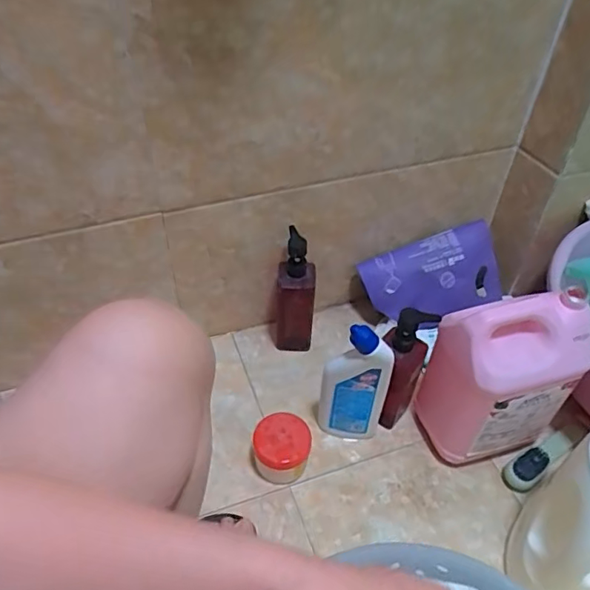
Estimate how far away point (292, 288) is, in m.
0.711
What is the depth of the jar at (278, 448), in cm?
68.0
